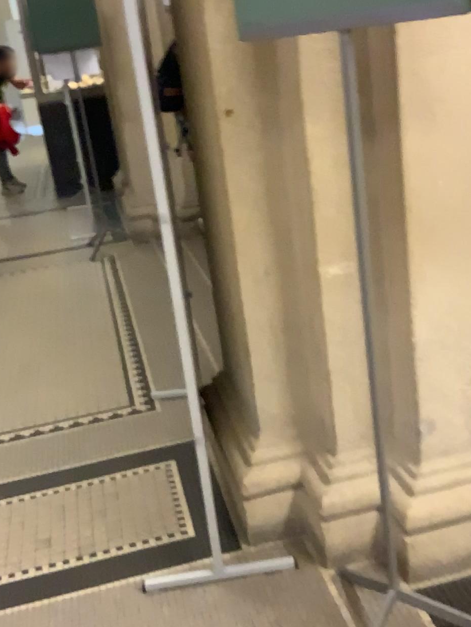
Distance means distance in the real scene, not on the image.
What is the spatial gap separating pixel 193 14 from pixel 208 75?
189mm

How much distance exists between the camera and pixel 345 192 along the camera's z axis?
1.99m

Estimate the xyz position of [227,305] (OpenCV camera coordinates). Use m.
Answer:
(-0.02, -0.02, 2.38)

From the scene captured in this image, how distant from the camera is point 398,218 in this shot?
1.95 m

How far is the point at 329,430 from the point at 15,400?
185cm

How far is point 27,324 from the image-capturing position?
15.3 feet

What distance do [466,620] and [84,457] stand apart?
63.0 inches

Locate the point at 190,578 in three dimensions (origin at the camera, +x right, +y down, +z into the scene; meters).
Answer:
(-0.13, 0.75, 2.31)

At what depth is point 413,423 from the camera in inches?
83.6

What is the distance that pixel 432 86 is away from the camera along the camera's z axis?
1.85 meters

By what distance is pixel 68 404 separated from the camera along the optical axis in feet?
11.7

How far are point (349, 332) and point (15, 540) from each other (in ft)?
4.24

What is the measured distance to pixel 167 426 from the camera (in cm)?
324

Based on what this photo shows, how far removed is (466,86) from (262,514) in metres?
1.34

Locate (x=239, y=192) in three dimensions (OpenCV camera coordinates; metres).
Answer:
(0.01, -0.32, 2.17)

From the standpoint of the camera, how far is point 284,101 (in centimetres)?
205

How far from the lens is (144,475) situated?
287 cm

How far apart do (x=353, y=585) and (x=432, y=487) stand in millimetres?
343
